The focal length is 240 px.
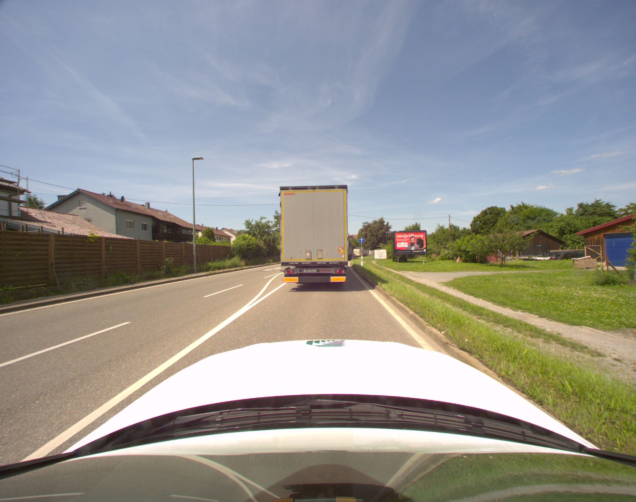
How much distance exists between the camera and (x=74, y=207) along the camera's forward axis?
31.2 meters

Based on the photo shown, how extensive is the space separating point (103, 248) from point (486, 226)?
7155 centimetres

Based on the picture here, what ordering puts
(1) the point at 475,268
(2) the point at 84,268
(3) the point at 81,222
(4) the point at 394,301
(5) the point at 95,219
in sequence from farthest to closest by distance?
(5) the point at 95,219 → (3) the point at 81,222 → (1) the point at 475,268 → (2) the point at 84,268 → (4) the point at 394,301

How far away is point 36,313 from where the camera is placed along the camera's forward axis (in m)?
6.23

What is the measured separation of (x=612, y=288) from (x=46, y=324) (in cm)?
1875

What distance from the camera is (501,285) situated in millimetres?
11207

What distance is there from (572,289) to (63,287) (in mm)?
19642

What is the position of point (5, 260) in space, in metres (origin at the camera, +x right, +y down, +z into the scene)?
(-9.64, 0.33, 7.24)

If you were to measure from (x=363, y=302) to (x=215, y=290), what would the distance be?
6108mm

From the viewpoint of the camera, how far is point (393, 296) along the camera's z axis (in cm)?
708

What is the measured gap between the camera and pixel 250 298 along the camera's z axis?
25.7 feet

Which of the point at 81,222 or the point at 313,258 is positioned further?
the point at 81,222

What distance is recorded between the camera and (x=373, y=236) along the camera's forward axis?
167 ft

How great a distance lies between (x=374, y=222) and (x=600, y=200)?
46.6m

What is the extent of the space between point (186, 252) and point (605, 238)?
1542 inches

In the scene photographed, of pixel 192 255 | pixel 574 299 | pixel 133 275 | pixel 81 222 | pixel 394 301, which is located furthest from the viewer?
pixel 81 222

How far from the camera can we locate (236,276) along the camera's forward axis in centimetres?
1531

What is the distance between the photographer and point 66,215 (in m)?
25.8

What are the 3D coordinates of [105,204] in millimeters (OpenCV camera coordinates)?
(-28186, -5784, 30965)

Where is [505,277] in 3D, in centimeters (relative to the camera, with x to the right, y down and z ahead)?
(1094, 163, 1418)

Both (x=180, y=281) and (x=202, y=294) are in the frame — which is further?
(x=180, y=281)

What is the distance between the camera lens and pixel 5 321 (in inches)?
216

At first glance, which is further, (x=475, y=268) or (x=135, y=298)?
(x=475, y=268)
